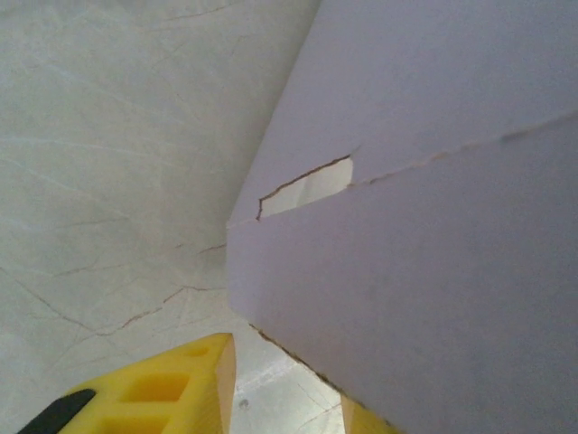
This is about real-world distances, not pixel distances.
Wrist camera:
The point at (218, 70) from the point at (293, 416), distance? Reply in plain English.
Best guess: 16.4 cm.
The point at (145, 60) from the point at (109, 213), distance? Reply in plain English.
Best guess: 6.3 cm.
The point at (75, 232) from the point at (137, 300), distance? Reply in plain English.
Best guess: 3.5 cm.
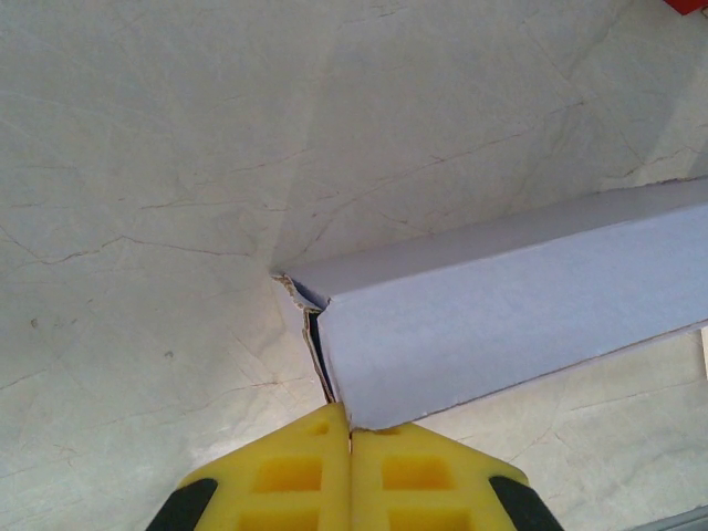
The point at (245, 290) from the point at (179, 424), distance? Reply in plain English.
Best guess: 7.4 cm.
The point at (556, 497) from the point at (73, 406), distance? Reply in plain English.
Best guess: 28.2 cm.
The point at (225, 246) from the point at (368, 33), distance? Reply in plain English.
Best guess: 13.1 cm.
